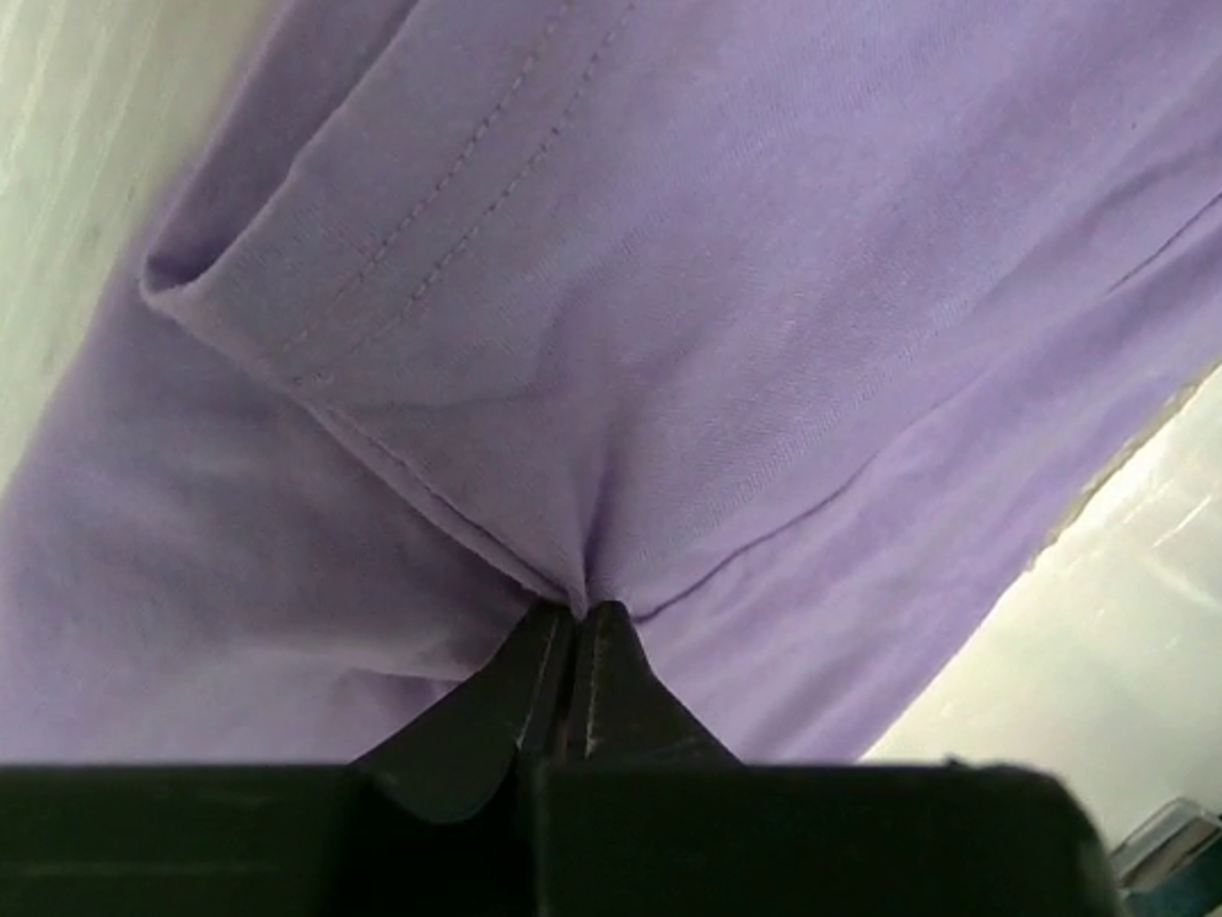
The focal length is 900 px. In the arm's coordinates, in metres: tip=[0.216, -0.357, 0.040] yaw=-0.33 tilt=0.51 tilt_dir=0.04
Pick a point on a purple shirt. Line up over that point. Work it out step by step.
Purple shirt: pixel (724, 299)
Where the gripper would land: (550, 572)
Gap right in the picture: about 0.031 m
Gap up in the picture: about 0.045 m
Picture right, in the arm's axes = (cos(yaw), sin(yaw)) = (cos(-0.33), sin(-0.33)) = (0.946, -0.324)
Picture up, in the arm's axes = (-sin(yaw), cos(yaw)) = (0.324, 0.946)
Move = gap right * picture right + gap up * picture up = 0.031 * (0.946, -0.324) + 0.045 * (0.324, 0.946) = (0.044, 0.033) m
Target = tip + move = (0.216, -0.357) + (0.044, 0.033) = (0.260, -0.324) m
Distance to move = sqrt(0.044^2 + 0.033^2) = 0.055 m
Lined up before moving (within 0.02 m)? 0.055 >= 0.02, so no
